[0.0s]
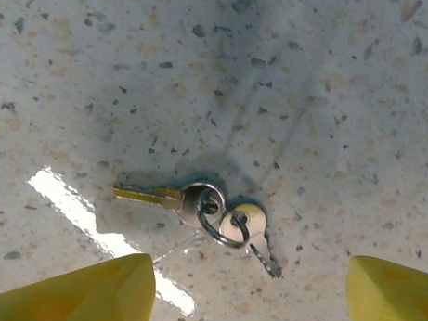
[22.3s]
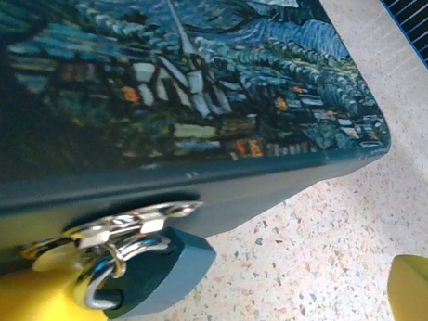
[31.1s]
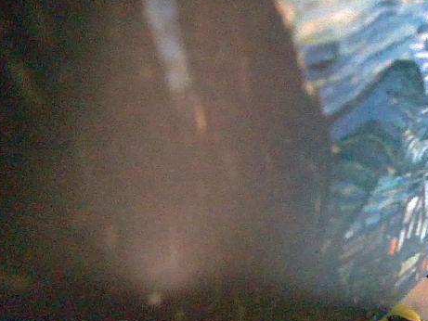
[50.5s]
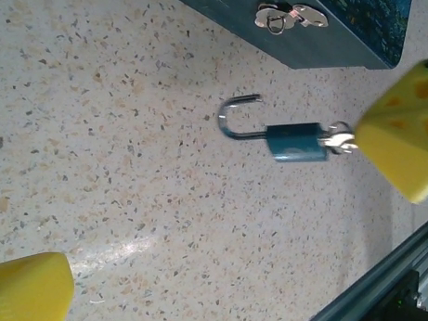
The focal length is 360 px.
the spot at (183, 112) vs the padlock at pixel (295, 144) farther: The spot at (183, 112).
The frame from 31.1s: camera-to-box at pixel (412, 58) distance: 55 millimeters.
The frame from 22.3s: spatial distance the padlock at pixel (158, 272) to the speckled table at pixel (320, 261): 112 millimeters.
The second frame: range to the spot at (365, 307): 178 millimeters.
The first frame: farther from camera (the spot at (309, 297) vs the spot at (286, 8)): The spot at (309, 297).
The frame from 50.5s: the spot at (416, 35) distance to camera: 411 millimeters.
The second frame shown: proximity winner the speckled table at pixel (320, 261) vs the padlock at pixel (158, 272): The padlock.
